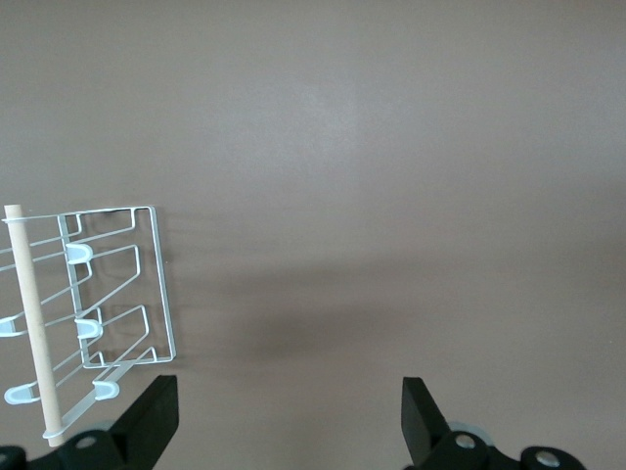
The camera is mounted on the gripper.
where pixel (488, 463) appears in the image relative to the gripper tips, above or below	Below.
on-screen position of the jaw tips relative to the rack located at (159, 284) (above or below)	Below.
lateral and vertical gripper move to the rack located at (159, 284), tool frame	213 mm to the left, 35 mm down.
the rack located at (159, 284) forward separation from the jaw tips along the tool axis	373 mm.
